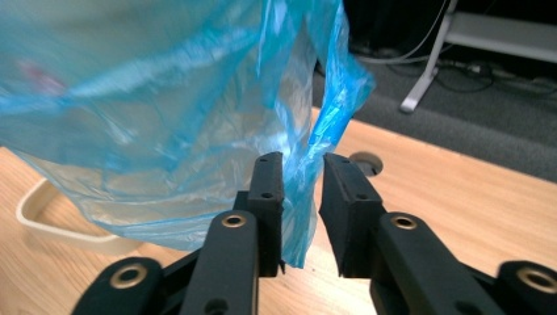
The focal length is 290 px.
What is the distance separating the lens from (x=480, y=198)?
0.356 m

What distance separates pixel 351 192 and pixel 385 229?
0.047 feet

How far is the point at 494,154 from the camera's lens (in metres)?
1.245

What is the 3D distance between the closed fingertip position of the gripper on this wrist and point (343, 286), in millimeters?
230

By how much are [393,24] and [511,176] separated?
1.744 metres

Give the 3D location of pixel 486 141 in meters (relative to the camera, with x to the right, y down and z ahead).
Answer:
(0.964, -0.074, 1.308)

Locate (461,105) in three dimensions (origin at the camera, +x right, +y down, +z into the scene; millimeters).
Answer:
(976, -274, 1506)

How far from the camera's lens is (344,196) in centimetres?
7.9

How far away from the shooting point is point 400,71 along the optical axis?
178.0cm

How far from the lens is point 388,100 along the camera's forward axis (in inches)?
61.93

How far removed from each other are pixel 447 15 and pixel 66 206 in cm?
172.4

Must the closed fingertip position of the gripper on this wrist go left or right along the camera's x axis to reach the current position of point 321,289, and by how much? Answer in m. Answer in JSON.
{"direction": "right", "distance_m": 0.036}

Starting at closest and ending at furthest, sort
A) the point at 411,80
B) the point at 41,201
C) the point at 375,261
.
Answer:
the point at 375,261
the point at 41,201
the point at 411,80

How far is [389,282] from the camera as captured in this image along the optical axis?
0.067 metres

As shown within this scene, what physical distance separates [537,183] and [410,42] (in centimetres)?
171.6

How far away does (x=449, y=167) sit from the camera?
395 mm

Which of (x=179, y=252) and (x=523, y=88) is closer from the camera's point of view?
(x=179, y=252)

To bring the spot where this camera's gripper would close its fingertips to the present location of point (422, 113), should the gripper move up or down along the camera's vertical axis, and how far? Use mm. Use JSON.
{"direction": "up", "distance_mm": 233}

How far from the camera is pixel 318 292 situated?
0.958ft

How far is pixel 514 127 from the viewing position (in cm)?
136.0

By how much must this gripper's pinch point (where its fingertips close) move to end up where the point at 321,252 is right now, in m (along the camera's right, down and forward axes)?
(0.040, 0.101, 0.209)

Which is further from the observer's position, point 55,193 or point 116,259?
point 55,193

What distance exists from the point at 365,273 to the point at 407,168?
1.162ft

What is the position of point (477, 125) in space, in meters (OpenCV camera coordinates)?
(0.978, -0.156, 1.389)

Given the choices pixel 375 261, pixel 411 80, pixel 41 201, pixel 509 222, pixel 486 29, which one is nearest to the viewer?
pixel 375 261

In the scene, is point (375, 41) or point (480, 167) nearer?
point (480, 167)

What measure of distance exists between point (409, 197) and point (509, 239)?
0.110 m
